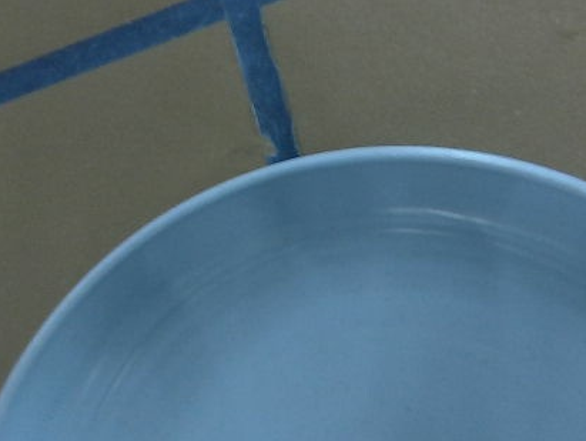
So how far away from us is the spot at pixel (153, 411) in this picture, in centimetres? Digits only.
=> 16.8
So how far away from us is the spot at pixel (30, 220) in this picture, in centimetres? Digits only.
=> 19.2
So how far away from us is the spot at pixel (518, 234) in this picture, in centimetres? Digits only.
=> 14.5
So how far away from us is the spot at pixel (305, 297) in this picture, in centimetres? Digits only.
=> 16.3
